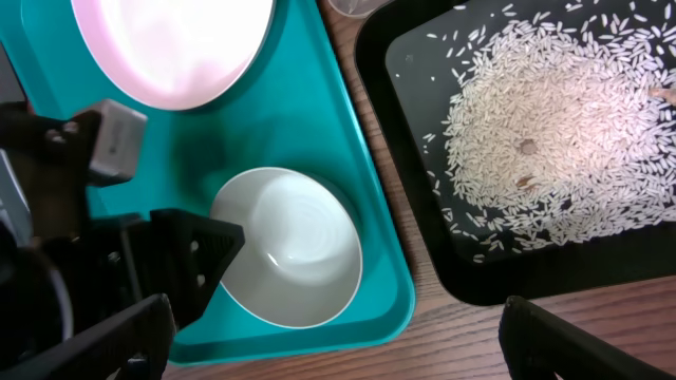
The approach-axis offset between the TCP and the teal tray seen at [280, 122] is 19.2 cm.
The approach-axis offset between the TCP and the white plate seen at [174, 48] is 22.5 cm.
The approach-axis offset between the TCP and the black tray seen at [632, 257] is 9.2 cm.
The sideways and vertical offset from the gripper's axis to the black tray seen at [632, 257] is 17.2 cm to the right and 4.7 cm down.
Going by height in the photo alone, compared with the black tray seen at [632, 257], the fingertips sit lower.
